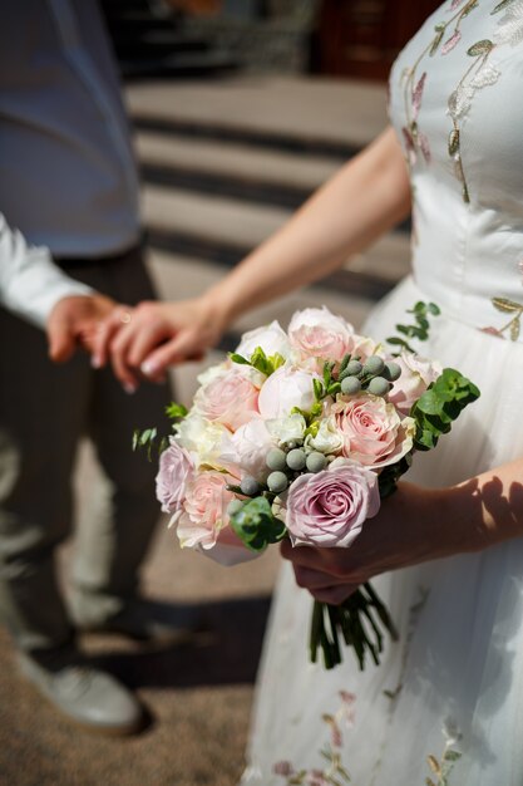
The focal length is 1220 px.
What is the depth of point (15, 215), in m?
1.505
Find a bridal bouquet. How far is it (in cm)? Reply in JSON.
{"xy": [306, 451], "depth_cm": 100.5}
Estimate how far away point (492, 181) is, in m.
1.070
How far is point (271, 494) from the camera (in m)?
1.012
